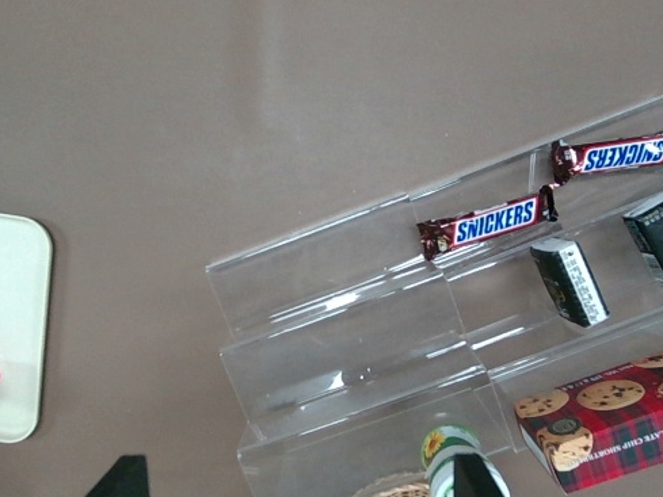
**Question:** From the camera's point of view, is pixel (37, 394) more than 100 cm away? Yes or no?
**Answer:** no

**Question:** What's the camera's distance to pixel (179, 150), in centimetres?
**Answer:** 57.9 cm

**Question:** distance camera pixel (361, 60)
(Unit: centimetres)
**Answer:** 57.0 cm

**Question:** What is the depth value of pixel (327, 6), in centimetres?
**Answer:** 56.5 cm

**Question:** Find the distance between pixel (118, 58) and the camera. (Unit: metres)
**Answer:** 0.574 m

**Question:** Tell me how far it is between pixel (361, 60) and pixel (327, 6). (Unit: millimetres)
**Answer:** 63 mm

